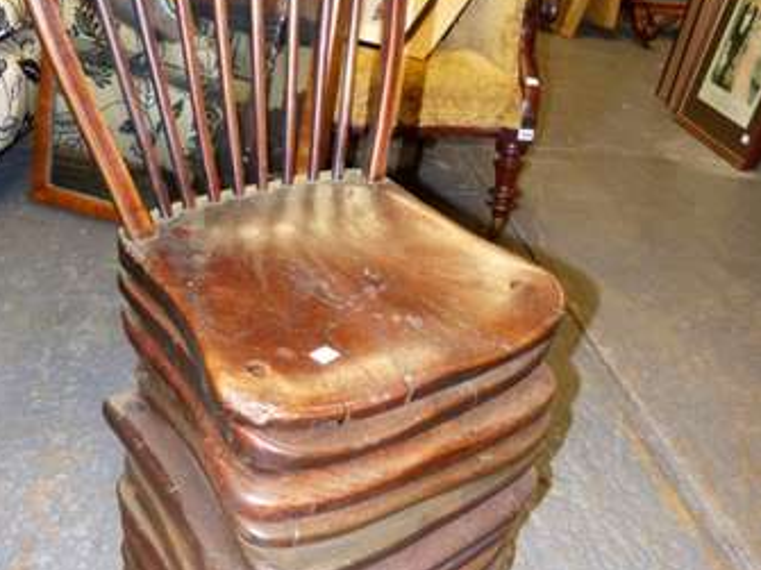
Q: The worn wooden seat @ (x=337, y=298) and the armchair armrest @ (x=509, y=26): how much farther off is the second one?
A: 1.00m
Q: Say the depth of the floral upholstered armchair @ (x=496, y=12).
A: 2.14m
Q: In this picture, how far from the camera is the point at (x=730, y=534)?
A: 1.53m
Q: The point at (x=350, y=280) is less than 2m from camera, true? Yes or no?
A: yes
